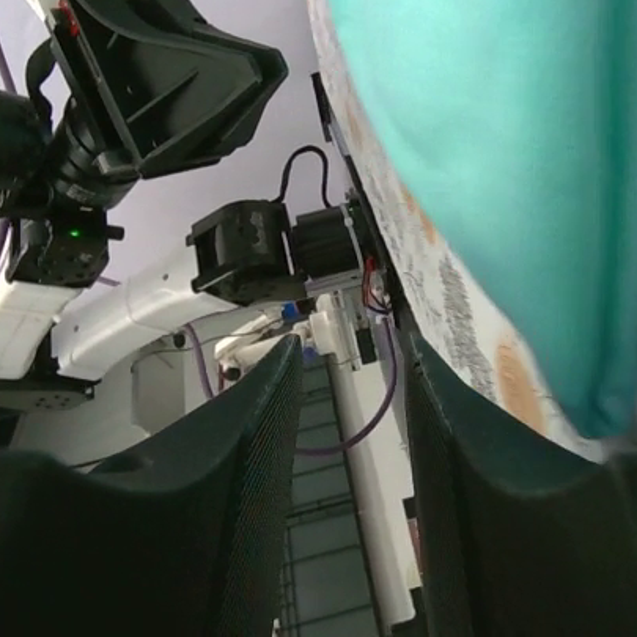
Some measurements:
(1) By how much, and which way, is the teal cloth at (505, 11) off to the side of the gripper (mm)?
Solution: right 21 mm
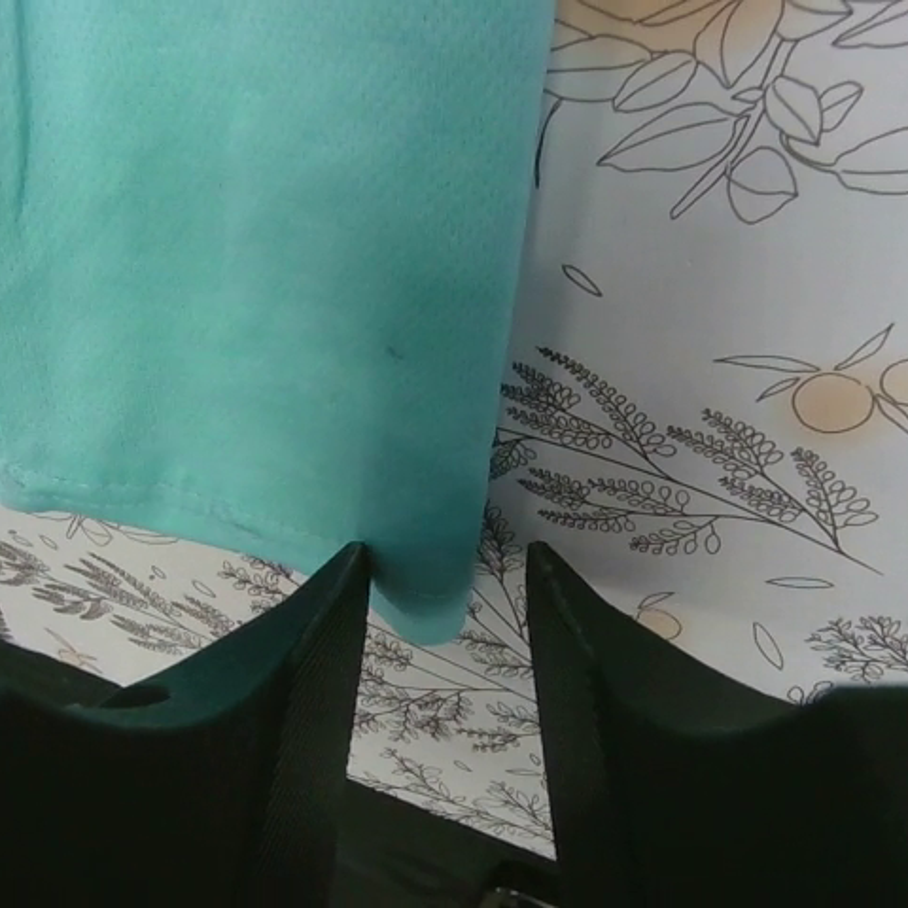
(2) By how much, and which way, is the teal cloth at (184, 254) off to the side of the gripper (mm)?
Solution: left 44 mm
